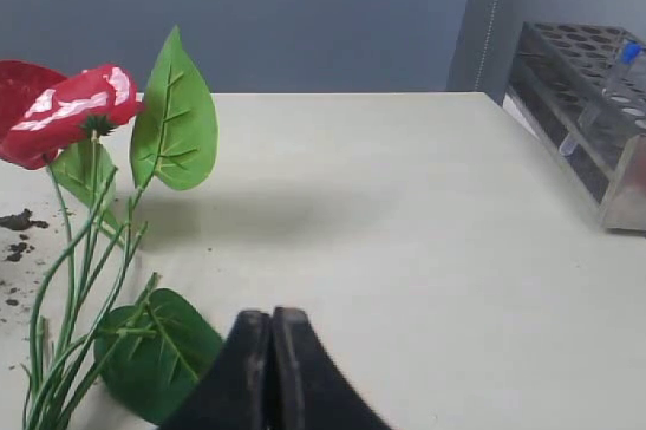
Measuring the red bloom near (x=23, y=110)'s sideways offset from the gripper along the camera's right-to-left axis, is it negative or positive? positive
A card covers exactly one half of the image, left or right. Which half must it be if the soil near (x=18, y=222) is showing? right
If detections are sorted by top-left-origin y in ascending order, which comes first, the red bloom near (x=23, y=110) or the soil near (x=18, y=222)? the red bloom
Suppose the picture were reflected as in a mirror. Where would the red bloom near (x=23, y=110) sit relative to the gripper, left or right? right
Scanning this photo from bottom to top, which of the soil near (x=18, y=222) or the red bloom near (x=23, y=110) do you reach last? the red bloom
